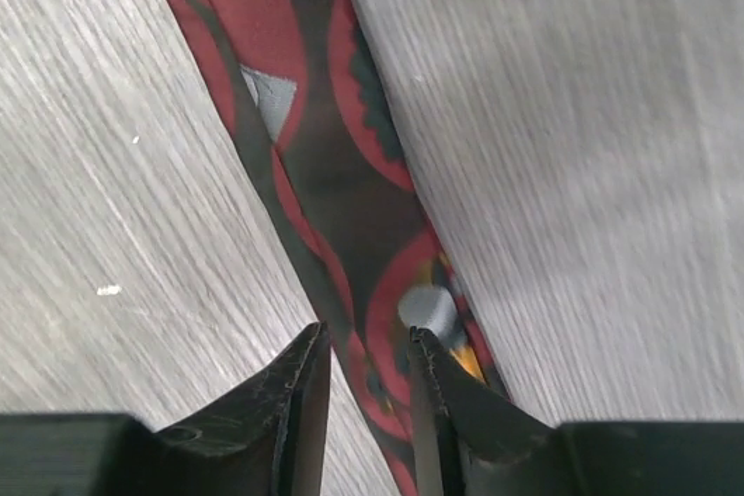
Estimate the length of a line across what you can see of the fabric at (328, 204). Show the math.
Actual span: about 4.4 cm
Opposite edges: (276, 229), (406, 169)
Span in pixels = sqrt((406 - 276)^2 + (229 - 169)^2) = 143 px
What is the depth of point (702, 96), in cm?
15.0
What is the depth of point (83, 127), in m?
0.160
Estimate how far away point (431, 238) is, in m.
0.171
